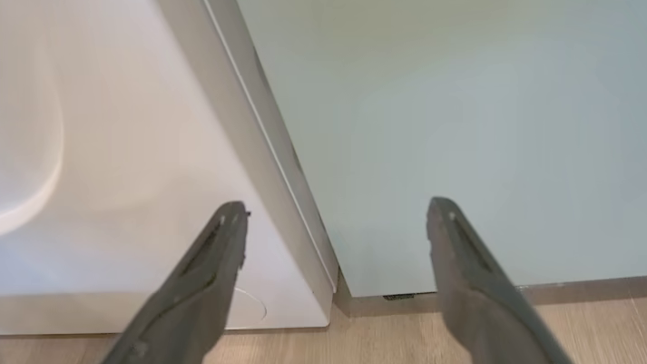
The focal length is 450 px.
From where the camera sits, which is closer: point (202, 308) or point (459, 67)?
point (202, 308)

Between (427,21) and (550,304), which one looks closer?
(427,21)

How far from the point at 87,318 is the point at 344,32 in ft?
1.567

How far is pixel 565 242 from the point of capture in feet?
1.179

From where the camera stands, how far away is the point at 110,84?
0.851 feet

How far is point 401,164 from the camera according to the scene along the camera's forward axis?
0.991 feet

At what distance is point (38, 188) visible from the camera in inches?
14.29

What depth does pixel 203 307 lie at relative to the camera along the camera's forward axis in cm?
7.9

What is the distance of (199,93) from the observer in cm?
26.0

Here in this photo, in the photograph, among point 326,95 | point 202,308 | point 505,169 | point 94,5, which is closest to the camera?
point 202,308

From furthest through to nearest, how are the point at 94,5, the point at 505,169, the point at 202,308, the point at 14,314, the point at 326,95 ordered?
the point at 14,314
the point at 505,169
the point at 326,95
the point at 94,5
the point at 202,308

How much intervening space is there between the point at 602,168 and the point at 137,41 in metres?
0.305

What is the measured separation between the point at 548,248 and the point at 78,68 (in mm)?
368

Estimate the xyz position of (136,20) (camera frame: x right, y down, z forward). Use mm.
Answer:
(-98, -84, 225)

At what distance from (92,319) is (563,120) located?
534mm

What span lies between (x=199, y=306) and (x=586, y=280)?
1.366ft

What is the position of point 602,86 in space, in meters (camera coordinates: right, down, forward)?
(0.162, -0.054, 0.246)

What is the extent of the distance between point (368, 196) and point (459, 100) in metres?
0.103

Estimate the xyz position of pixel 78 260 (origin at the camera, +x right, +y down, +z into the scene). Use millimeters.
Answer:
(-232, 75, 428)

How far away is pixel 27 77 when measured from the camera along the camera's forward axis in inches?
11.10

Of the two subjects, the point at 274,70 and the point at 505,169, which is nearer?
the point at 274,70

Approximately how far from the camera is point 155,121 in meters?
0.279

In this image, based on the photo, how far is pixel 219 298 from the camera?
0.084m
